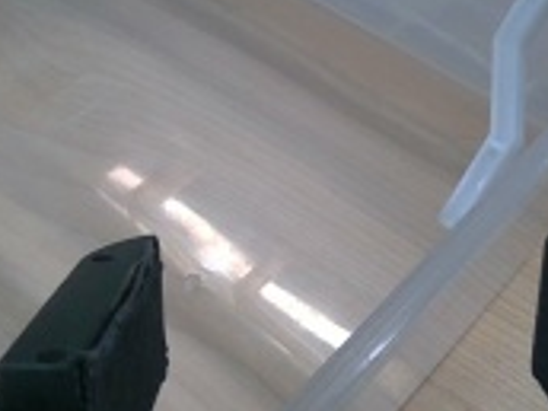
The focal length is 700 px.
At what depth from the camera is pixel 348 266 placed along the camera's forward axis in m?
0.227

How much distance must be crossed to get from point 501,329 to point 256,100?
0.420ft

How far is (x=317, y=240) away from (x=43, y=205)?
0.317 ft

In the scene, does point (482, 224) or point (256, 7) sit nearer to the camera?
point (482, 224)

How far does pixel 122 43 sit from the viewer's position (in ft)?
0.976

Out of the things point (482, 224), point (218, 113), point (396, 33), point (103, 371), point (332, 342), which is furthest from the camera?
point (396, 33)

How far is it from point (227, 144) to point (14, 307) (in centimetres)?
9.4

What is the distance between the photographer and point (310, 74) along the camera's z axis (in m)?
0.283

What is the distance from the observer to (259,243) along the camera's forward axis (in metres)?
0.233

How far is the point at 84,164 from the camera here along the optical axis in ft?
0.841

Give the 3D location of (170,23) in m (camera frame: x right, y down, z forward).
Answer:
(-0.044, -0.078, 0.305)

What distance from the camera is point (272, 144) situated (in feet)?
0.855

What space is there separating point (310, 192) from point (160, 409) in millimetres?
92

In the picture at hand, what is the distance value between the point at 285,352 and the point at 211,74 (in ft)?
0.415

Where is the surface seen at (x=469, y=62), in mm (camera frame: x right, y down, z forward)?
(81, -59, 286)

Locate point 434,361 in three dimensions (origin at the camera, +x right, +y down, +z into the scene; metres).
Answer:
(0.048, 0.047, 0.205)

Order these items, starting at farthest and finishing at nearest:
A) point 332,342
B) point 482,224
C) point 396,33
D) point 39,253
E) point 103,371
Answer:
point 396,33
point 39,253
point 332,342
point 482,224
point 103,371

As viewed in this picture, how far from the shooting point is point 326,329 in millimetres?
213

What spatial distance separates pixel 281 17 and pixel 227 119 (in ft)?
0.213

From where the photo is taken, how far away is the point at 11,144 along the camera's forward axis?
10.34 inches

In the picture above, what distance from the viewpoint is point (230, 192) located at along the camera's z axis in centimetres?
24.7

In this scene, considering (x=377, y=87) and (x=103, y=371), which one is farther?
(x=377, y=87)

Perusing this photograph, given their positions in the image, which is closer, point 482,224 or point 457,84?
point 482,224
